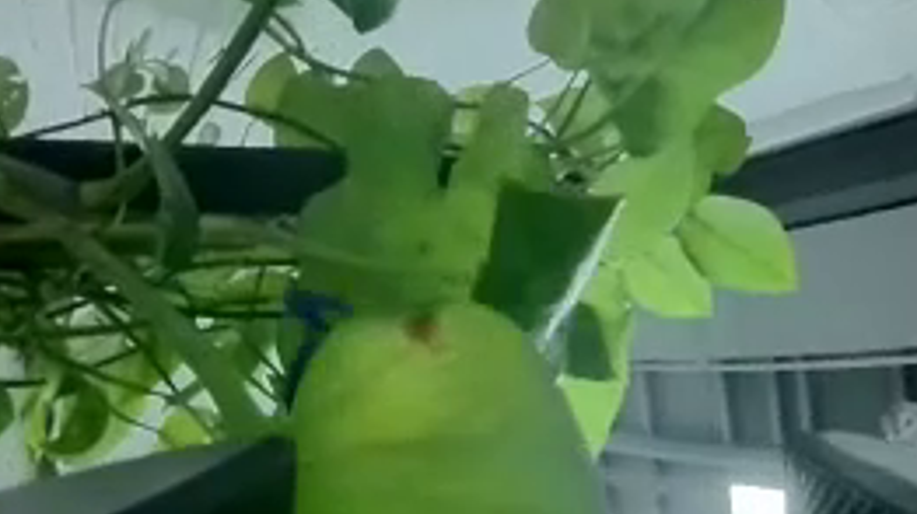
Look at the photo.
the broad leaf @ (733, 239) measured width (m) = 0.140
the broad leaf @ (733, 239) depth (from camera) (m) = 0.658
